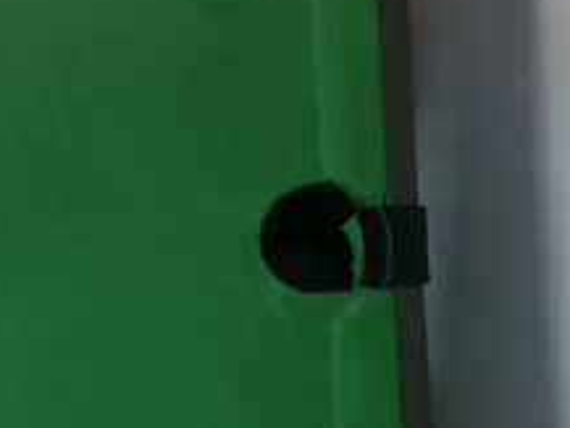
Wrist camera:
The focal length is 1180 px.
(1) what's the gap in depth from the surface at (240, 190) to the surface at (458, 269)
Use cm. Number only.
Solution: 6.9
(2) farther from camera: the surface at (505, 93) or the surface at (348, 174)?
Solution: surface at (505, 93)
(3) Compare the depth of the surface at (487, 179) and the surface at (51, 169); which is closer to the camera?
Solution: surface at (51, 169)
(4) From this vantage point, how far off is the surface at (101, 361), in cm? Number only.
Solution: 36.2
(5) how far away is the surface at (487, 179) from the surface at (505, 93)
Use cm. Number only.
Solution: 3.2
